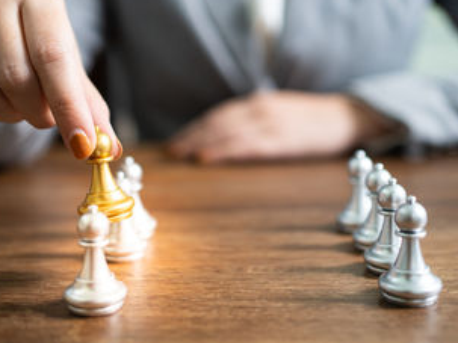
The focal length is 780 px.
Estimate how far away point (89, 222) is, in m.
0.337
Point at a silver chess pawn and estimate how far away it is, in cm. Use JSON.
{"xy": [410, 263], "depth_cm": 34.2}
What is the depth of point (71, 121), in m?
0.387
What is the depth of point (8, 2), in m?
0.420
